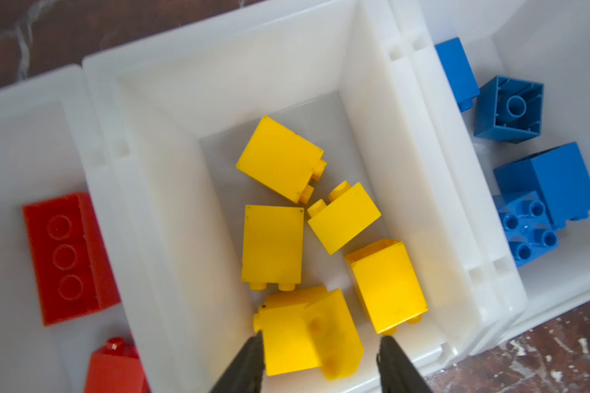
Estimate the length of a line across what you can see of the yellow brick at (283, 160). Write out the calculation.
Real size ≈ 3.1 cm
Edges: (268, 187), (299, 135)
Apparent size = √((299 - 268)² + (187 - 135)²) = 61 px
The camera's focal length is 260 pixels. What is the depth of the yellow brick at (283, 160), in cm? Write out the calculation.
Distance = focal length × real size / apparent size = 260 × 3.1 / 61 = 13.2 cm
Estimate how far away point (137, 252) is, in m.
0.095
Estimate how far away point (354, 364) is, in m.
0.133
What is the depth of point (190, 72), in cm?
11.0
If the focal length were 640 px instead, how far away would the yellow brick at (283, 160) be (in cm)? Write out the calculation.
Distance = focal length × real size / apparent size = 640 × 3.1 / 61 = 32.5 cm
